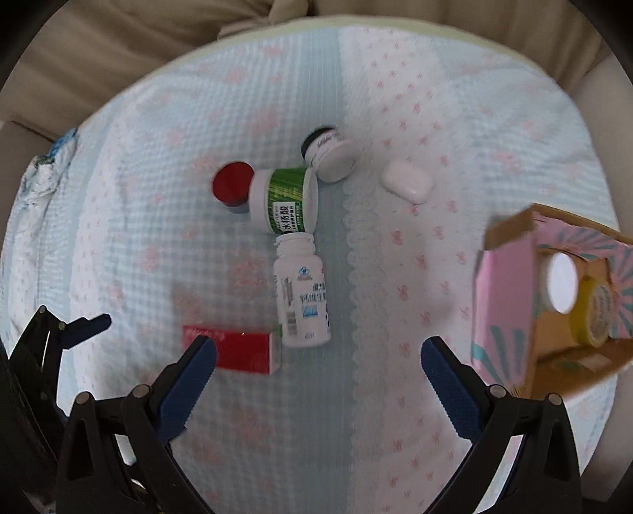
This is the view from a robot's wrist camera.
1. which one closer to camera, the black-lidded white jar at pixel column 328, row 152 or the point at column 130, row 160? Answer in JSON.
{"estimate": "black-lidded white jar at pixel column 328, row 152"}
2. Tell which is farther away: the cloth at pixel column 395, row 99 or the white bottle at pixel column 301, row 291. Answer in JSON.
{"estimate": "cloth"}
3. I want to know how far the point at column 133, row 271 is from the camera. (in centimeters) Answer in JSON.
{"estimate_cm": 29.9}
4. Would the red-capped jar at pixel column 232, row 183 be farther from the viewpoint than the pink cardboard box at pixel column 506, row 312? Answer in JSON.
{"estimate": true}
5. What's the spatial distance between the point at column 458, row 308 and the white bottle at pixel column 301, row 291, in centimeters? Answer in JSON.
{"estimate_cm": 17.3}
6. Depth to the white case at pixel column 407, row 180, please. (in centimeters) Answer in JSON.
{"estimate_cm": 25.4}
